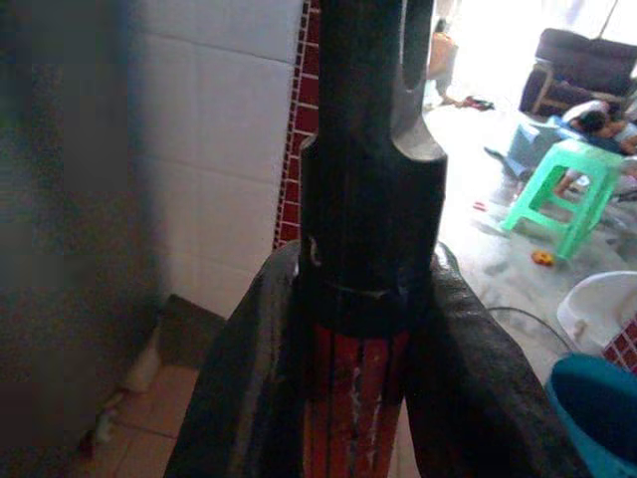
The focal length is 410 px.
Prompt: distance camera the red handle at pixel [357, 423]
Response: about 3.1 inches

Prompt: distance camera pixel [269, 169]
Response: about 30.8 inches

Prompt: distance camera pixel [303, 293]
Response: about 2.8 inches

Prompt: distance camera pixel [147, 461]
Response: about 31.7 inches

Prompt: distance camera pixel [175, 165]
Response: about 32.6 inches

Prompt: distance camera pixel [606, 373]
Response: about 35.6 inches

